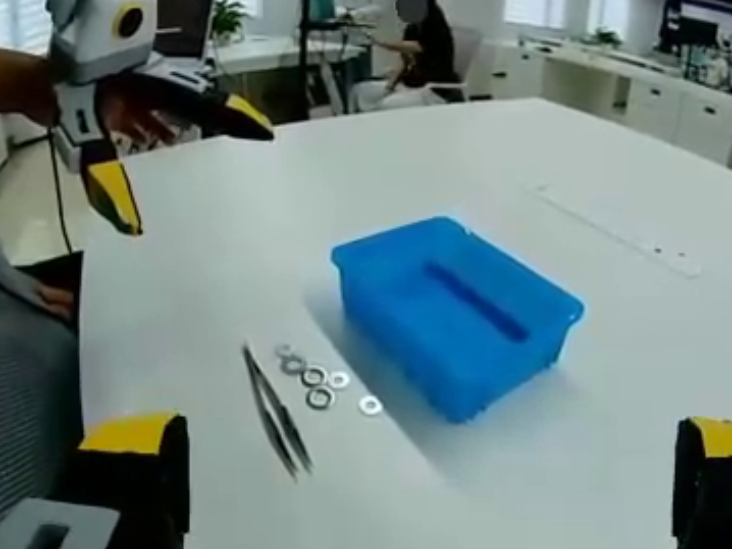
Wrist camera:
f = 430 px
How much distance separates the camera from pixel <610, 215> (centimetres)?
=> Around 50.6 cm.
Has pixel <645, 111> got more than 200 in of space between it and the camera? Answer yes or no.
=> No.
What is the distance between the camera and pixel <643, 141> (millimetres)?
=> Around 827 mm.
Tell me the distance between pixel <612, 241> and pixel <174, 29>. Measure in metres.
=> Around 0.909 m.
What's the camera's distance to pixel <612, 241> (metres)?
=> Around 0.451 m.
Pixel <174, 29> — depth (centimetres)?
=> Around 74.9 cm.
